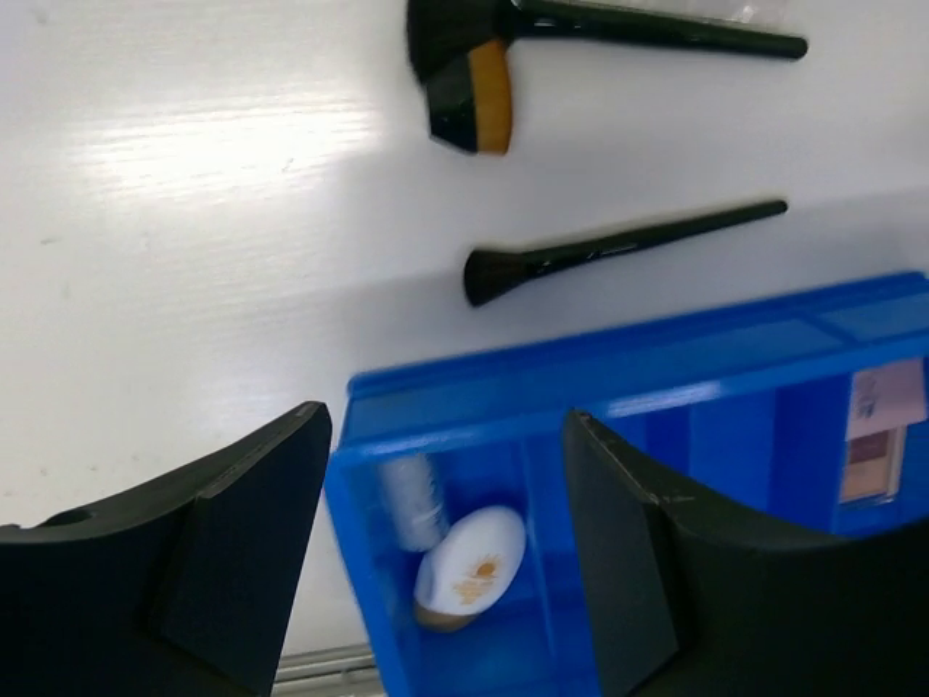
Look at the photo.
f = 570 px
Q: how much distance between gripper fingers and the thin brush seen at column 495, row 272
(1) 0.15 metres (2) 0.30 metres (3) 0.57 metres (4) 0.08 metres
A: 1
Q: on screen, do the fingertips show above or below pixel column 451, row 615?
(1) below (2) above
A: 2
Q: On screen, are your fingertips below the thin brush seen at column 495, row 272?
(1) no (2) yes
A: 2
